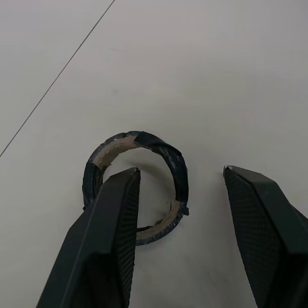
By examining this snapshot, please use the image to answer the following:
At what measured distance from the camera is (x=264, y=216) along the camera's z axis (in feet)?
0.205

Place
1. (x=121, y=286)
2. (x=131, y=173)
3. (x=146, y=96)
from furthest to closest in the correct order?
1. (x=146, y=96)
2. (x=131, y=173)
3. (x=121, y=286)

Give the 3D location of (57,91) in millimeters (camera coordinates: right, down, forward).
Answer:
(-54, -34, 141)

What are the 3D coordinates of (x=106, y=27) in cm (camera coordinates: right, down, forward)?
(-2.9, -7.6, 15.2)

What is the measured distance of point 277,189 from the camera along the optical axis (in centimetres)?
6.9

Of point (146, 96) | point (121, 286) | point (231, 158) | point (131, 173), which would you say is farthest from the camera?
point (146, 96)

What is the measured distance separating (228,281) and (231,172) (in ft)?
0.129

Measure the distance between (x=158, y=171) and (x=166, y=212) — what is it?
1.9cm

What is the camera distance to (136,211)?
0.275 feet

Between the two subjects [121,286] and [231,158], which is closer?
[121,286]

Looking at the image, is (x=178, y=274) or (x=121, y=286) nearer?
(x=121, y=286)

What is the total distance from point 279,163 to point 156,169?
0.052 m

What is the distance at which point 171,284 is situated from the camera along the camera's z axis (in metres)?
0.091

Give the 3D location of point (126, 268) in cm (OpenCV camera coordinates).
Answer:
(-0.7, 3.0, 6.5)

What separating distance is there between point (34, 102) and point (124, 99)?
0.052m

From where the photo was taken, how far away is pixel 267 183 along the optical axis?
7.1 cm

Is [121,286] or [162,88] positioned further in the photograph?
[162,88]

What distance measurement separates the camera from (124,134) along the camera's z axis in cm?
9.6

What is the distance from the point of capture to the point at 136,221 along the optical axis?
81 mm

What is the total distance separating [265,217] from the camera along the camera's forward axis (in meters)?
0.062

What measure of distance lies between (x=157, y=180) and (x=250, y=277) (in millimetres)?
51

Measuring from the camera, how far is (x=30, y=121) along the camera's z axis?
5.39 inches

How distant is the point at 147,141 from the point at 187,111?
0.124ft
